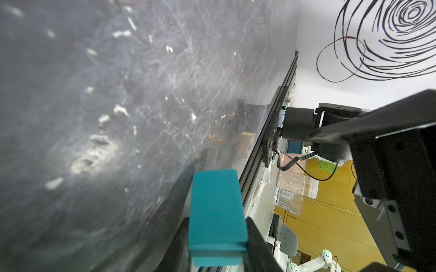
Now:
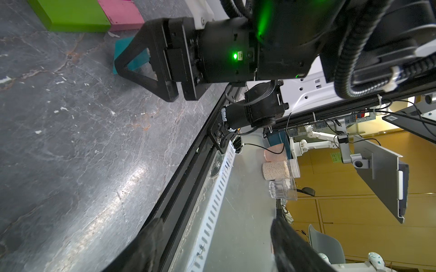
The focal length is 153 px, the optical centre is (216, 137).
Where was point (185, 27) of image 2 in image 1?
moved
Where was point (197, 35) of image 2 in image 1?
moved
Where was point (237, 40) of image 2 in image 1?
moved
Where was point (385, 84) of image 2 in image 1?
moved
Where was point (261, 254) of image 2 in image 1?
hidden
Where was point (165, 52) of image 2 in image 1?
moved
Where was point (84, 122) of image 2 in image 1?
[153, 142]
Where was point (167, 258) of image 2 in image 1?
out of view
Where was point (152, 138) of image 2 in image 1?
[223, 157]
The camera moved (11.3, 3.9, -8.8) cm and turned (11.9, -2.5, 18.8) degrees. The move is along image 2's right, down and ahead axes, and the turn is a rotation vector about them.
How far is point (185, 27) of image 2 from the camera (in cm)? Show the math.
Match in image 1: it moved, so can't triangulate
Estimated depth ≈ 12.5 cm
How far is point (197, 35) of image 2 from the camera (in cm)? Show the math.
Match in image 1: it moved, so can't triangulate
Estimated depth ≈ 14.8 cm
